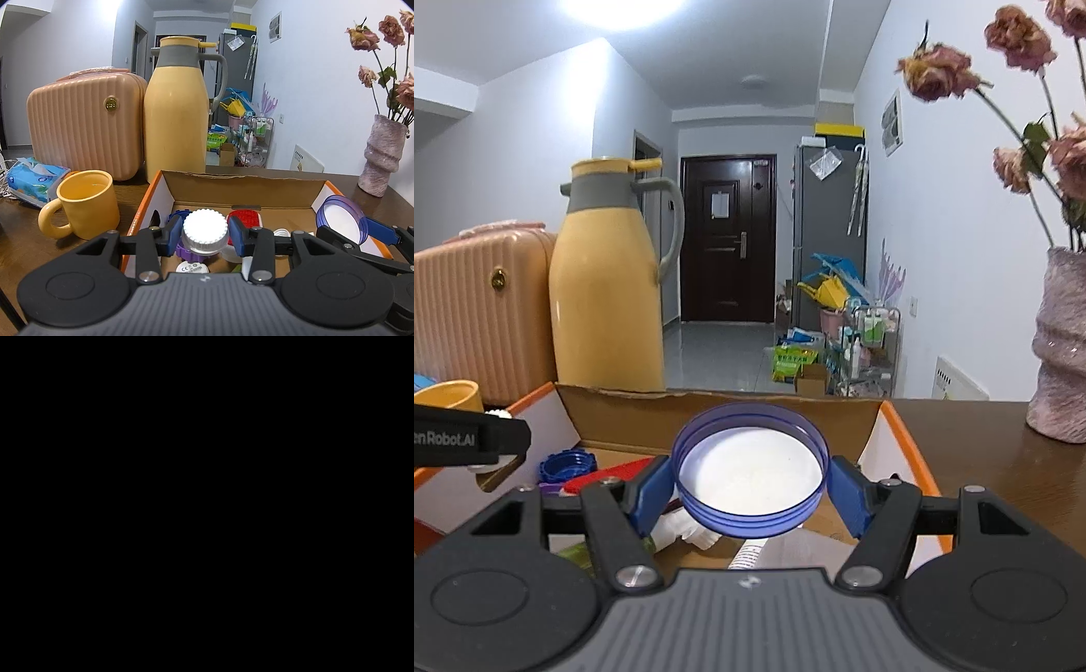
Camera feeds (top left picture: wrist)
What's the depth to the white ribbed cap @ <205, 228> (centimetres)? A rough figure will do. 13 centimetres.
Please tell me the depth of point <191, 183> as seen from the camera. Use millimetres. 333 millimetres.
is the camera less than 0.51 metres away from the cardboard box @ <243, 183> Yes.
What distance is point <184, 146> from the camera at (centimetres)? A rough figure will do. 37 centimetres.
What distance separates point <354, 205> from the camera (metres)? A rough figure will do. 0.17 metres.
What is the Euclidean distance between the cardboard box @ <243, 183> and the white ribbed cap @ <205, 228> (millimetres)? 214 millimetres.
